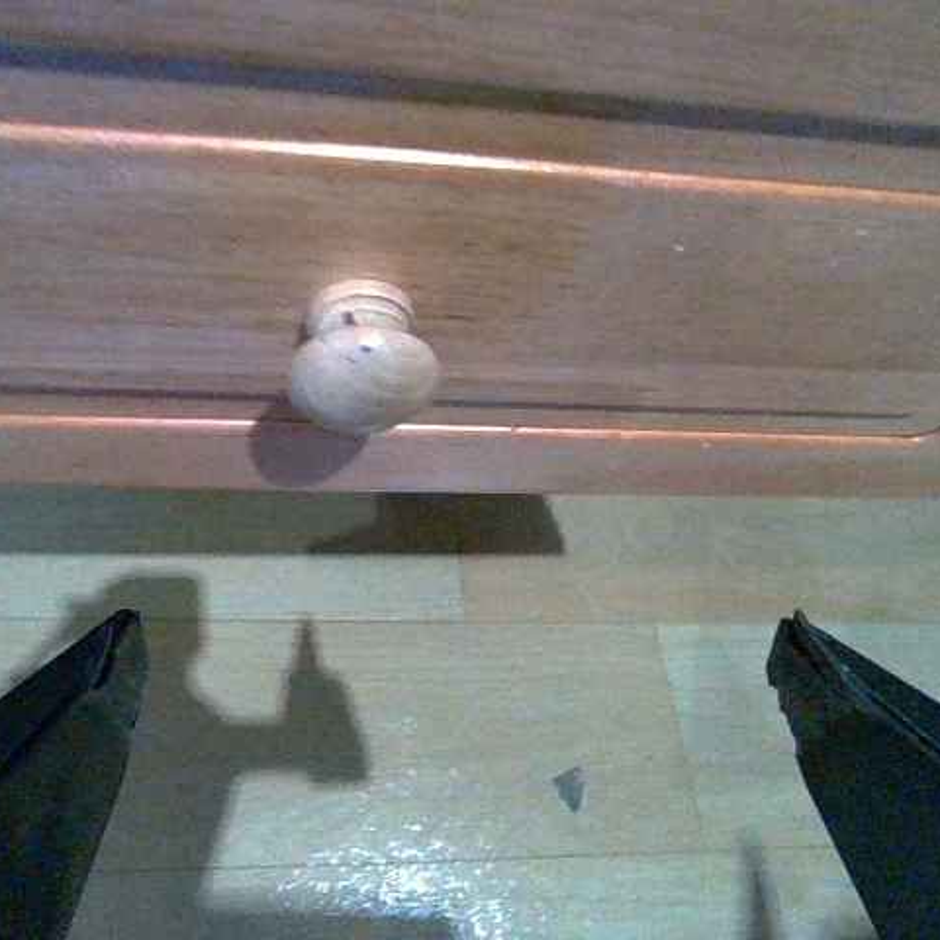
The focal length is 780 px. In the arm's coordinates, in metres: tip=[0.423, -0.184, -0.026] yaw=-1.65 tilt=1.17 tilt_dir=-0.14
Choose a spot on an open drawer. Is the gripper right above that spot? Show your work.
Open drawer: at (641, 235)
Going straight down, the gripper lands at: (286, 932)
Error right in the picture ≈ 0.029 m
Error up in the picture ≈ 0.065 m
Picture right, in the arm's axes = (cos(yaw), sin(yaw)) = (cos(-1.65), sin(-1.65)) = (-0.079, -0.997)
Picture up, in the arm's axes = (-sin(yaw), cos(yaw)) = (0.997, -0.079)
Move = error right · picture right + error up · picture up = 0.029 · (-0.079, -0.997) + 0.065 · (0.997, -0.079) = (0.063, -0.034) m
Goal = tip + move = (0.423, -0.184) + (0.063, -0.034) = (0.486, -0.218) m
Distance to move = √(0.063² + (-0.034)²) = 0.072 m
Lined up (within 0.02 m)? 0.072 ≥ 0.02, so no
